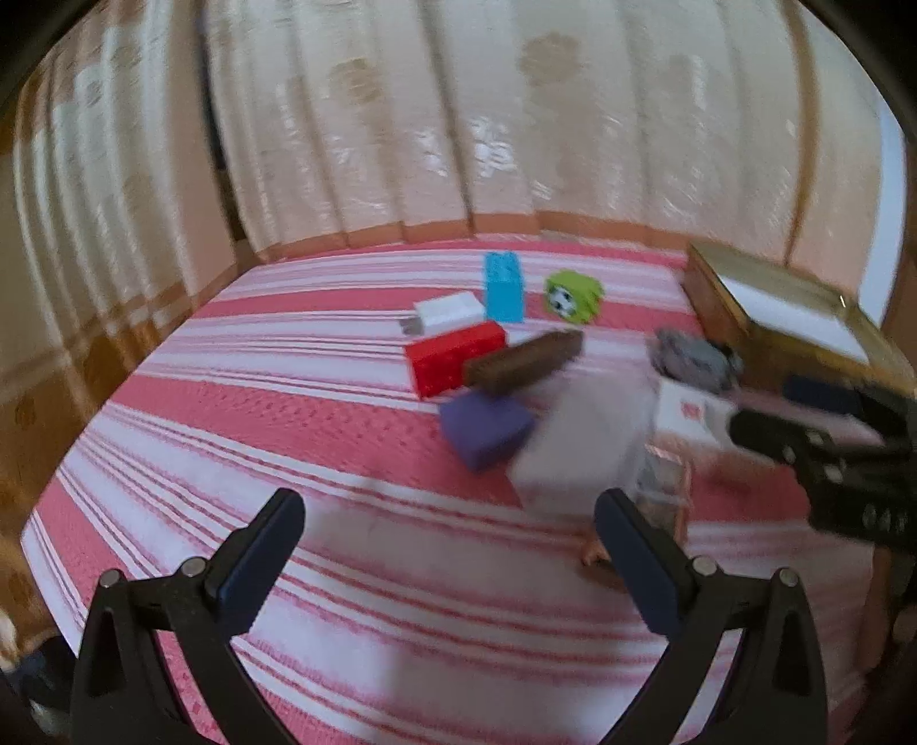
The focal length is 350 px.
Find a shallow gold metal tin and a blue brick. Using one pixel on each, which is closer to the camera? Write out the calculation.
Shallow gold metal tin: pixel (733, 329), depth ≈ 19.4 cm
Blue brick: pixel (504, 288), depth ≈ 25.8 cm
Depths: 19.4 < 25.8
Answer: shallow gold metal tin
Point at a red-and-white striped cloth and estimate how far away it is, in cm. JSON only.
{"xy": [428, 611], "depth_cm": 12.0}
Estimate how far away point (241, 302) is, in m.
0.40
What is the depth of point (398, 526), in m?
0.15
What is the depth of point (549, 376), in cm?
22.2
